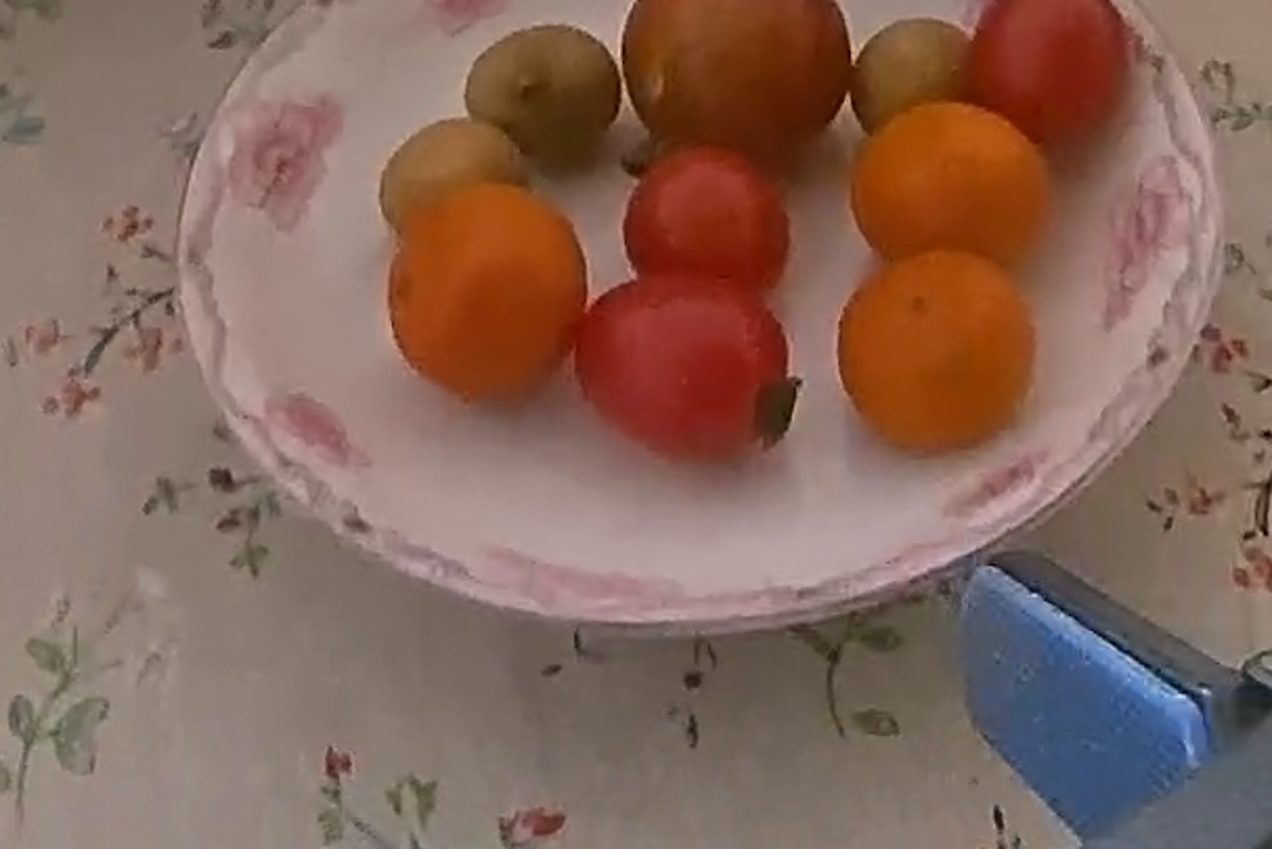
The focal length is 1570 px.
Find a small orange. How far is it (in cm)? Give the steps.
Pixel: (491, 275)
Edge pixels: (440, 384), (534, 196)
Size in the image = √((534 - 440)² + (384 - 196)²) = 210 px
True size ≈ 3.5 cm
Depth = focal length × true size / size in the image = 1570 × 3.5 / 210 = 26.2 cm
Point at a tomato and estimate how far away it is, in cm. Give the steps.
Pixel: (677, 353)
Edge pixels: (575, 366), (788, 366)
Size in the image = 788 - 575 = 213 px
True size ≈ 3.4 cm
Depth = focal length × true size / size in the image = 1570 × 3.4 / 213 = 25.1 cm
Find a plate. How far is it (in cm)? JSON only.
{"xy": [537, 504], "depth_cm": 25.2}
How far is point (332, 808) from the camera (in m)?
0.231
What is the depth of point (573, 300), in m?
0.260
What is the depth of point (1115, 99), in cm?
26.8
